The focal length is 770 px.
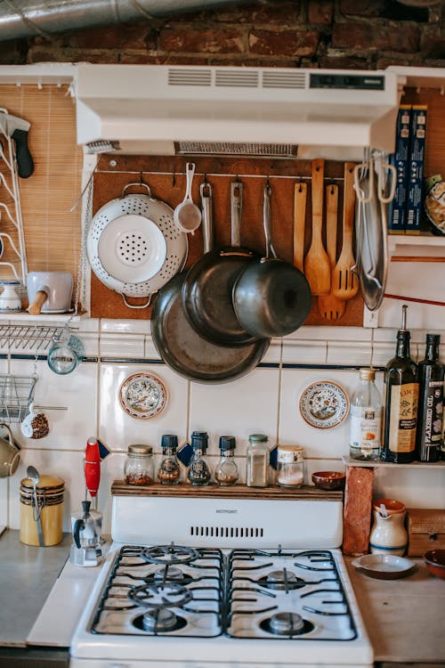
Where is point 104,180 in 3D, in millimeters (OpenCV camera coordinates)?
(-335, -436, 2193)

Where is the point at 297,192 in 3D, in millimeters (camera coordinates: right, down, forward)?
(211, -397, 2170)

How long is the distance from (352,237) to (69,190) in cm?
82

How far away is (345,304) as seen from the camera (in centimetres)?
221

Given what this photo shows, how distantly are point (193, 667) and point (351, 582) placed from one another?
533 millimetres

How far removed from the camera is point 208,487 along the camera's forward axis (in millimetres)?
2186

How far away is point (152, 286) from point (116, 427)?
435 mm

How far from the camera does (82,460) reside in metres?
2.27

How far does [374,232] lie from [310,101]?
0.47 meters

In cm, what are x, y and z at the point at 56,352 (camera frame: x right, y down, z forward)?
(-47, 5, 217)

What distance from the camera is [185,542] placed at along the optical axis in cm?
216

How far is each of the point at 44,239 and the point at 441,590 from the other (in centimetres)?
144

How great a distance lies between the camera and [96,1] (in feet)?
6.61

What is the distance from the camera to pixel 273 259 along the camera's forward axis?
2072mm

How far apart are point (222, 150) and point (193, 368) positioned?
24.1 inches

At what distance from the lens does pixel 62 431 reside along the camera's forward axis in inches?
89.1

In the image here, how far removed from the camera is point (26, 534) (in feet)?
7.17

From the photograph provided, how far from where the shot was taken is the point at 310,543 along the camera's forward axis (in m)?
2.16
